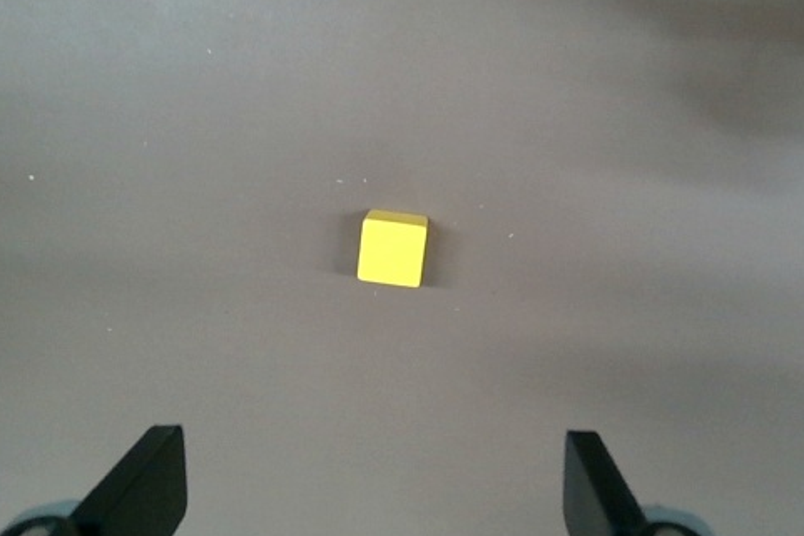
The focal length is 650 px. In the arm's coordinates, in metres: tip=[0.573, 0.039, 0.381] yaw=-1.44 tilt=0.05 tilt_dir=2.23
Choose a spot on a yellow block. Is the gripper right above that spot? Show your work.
Yellow block: at (391, 234)
Going straight down, the gripper lands at: (423, 227)
Offset right in the image: about -0.025 m
Offset up in the image: about -0.006 m
Image right, in the arm's axes = (cos(yaw), sin(yaw)) = (cos(-1.44), sin(-1.44)) = (0.130, -0.991)
Image up, in the arm's axes = (-sin(yaw), cos(yaw)) = (0.991, 0.130)
Move = offset right * image right + offset up * image up = -0.025 * (0.130, -0.991) + (-0.006) * (0.991, 0.130) = (-0.009, 0.024) m
New position = tip + move = (0.573, 0.039) + (-0.009, 0.024) = (0.564, 0.063) m
Length of the move = sqrt((-0.009)^2 + 0.024^2) = 0.026 m
Lined up (within 0.02 m)? 0.026 >= 0.02, so no
